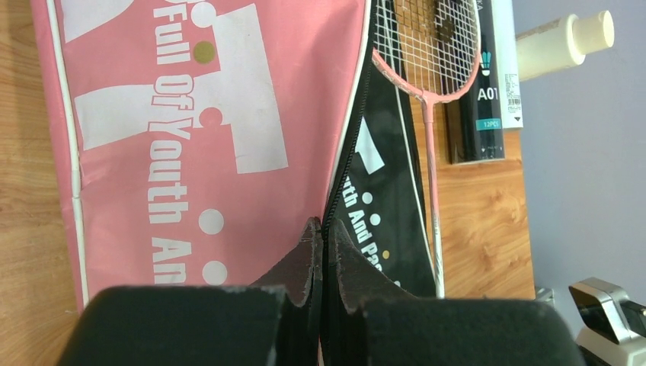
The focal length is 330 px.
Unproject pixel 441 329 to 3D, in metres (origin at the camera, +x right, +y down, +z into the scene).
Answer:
(0.011, 0.014, 0.032)

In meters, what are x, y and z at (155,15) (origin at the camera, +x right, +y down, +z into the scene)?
(-0.099, -0.097, 0.185)

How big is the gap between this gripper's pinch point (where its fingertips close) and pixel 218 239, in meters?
0.06

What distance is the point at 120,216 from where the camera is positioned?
18.8 cm

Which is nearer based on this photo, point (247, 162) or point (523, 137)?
point (247, 162)

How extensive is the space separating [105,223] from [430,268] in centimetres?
32.9

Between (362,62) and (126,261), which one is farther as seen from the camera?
(126,261)

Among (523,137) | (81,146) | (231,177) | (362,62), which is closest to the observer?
(362,62)

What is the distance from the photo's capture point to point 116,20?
19.2 cm

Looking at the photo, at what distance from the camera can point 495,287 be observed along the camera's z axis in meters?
0.52

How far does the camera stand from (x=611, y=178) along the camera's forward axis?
1.822 ft

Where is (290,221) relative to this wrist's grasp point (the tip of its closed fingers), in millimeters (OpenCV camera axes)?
(-17, 0, 10)

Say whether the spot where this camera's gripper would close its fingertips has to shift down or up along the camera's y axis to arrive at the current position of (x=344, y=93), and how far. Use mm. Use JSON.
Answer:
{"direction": "up", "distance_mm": 60}

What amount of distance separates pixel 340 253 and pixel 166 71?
0.495 feet

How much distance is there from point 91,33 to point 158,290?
0.23m

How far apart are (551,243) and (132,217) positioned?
2.357ft

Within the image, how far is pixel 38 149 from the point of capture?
0.20m

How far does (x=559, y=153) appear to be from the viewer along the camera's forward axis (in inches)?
24.03

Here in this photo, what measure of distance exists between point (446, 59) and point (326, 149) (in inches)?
14.83

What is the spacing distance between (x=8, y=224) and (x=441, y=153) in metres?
0.44

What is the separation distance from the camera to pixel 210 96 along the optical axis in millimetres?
174

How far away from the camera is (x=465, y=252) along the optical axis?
0.48 meters

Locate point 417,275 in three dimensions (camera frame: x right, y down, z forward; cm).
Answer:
(10.0, 10.2, 37.4)

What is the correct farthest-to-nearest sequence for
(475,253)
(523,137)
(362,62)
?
1. (523,137)
2. (475,253)
3. (362,62)

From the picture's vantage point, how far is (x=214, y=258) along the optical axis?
17.2 cm

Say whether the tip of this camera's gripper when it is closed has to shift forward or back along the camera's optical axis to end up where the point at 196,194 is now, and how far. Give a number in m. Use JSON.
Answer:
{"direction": "forward", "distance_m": 0.026}

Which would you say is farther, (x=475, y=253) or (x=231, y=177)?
(x=475, y=253)
